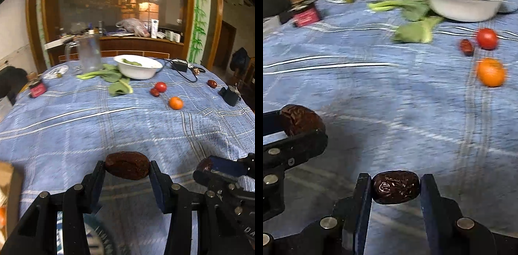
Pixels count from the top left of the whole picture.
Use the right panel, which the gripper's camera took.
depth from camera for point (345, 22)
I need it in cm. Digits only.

40.4

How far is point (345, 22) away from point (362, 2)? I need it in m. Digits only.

0.104

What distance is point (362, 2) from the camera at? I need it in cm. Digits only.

46.4

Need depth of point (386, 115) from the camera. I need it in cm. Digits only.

22.4

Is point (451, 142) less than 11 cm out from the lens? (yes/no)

No

